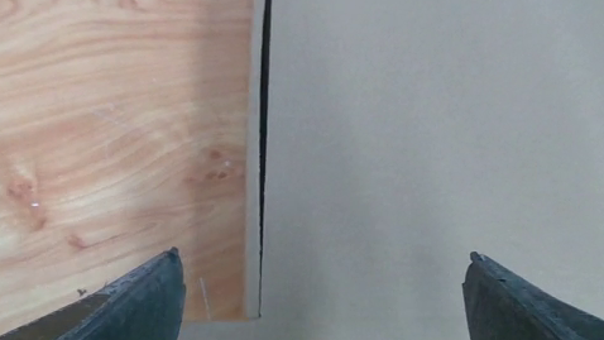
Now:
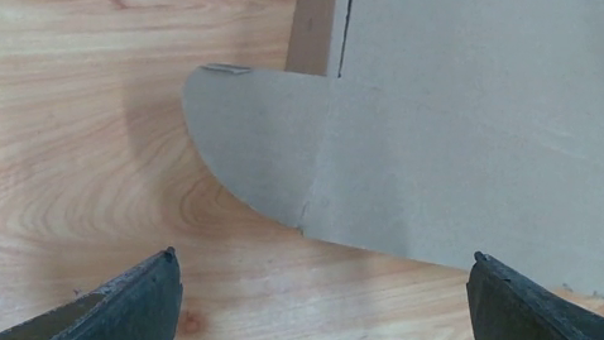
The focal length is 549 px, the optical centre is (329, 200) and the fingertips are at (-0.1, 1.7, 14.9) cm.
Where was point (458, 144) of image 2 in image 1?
out of view
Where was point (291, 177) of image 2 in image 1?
out of view
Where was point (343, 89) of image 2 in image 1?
[264, 328]
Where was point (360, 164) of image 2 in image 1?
out of view
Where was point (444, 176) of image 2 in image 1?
out of view
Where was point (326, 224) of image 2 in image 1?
out of view
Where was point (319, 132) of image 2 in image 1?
out of view
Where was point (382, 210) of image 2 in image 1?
out of view
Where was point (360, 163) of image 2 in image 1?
out of view
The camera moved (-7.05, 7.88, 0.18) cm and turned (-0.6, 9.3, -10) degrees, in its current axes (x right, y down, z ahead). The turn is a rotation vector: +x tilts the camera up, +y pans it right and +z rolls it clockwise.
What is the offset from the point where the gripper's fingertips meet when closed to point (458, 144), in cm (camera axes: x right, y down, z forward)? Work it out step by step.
Match in image 1: out of view, so can't triangulate
Depth ≈ 21.8 cm
Right of the camera = (x - centre x) · depth / focal length = (458 - 329) · 21.8 / 549 = 5.1 cm
Down from the camera = (y - centre y) · depth / focal length = (144 - 200) · 21.8 / 549 = -2.2 cm
Offset = (right, down, depth) - fingertips = (5.1, -2.2, 21.8) - (-0.1, 1.7, 14.9) = (5.2, -3.9, 6.9) cm
Between the fingers? no
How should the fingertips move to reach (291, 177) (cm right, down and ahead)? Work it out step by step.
Match in image 1: out of view, so can't triangulate
Depth ≈ 19.2 cm
Right of the camera = (x - centre x) · depth / focal length = (291 - 329) · 19.2 / 549 = -1.3 cm
Down from the camera = (y - centre y) · depth / focal length = (177 - 200) · 19.2 / 549 = -0.8 cm
Offset = (right, down, depth) - fingertips = (-1.3, -0.8, 19.2) - (-0.1, 1.7, 14.9) = (-1.2, -2.5, 4.3) cm
Between the fingers? no
